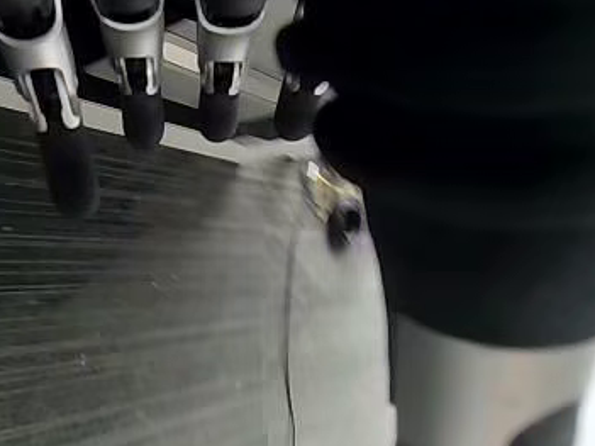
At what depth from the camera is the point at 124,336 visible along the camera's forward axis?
32.76 inches

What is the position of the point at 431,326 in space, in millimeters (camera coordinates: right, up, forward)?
(37, -29, 154)

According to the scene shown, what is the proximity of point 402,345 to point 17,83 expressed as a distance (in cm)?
13.2

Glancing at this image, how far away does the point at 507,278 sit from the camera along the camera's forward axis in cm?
13.3

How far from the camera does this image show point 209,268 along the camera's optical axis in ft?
3.423

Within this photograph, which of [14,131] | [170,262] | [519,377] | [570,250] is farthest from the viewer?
[170,262]

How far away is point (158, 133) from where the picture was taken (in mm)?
197

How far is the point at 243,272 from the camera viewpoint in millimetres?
1143

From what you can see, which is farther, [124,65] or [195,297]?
[195,297]

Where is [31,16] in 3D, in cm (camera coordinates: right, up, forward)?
(-5.1, 4.0, 9.6)

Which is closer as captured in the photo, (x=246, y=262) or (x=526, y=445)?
(x=526, y=445)

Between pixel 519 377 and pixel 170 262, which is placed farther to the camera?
pixel 170 262

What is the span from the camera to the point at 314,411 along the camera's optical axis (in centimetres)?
135.0

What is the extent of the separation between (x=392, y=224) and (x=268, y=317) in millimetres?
1103

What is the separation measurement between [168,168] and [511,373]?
0.881 m

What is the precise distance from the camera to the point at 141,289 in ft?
2.880

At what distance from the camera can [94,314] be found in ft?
2.574

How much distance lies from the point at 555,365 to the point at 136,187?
82.7 centimetres

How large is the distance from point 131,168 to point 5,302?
32.4 centimetres

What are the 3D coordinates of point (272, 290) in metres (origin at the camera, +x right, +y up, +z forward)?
(-0.064, -0.159, 1.238)

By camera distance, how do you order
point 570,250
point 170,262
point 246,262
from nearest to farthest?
point 570,250 → point 170,262 → point 246,262

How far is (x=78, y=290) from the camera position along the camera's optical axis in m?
0.763

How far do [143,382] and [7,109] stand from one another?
1.589ft
